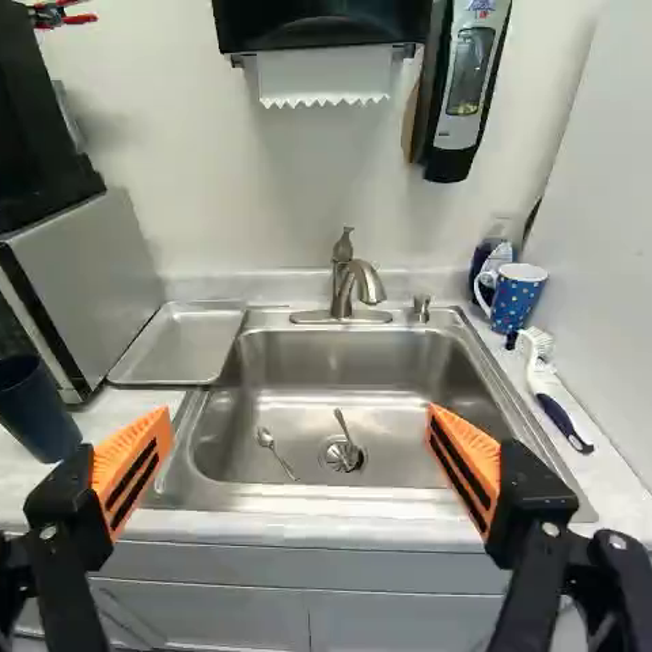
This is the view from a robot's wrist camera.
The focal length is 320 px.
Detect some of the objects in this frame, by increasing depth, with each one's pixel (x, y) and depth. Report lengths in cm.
1. black paper towel dispenser: [243, 26]; 43.0 cm
2. dish brush: [544, 382]; 59.5 cm
3. blue polka dot mug: [519, 285]; 65.4 cm
4. metal faucet: [348, 270]; 69.7 cm
5. dish soap bottle: [497, 249]; 71.4 cm
6. metal tray: [185, 342]; 76.3 cm
7. stainless steel sink: [258, 439]; 77.9 cm
8. metal spoon: [264, 436]; 78.1 cm

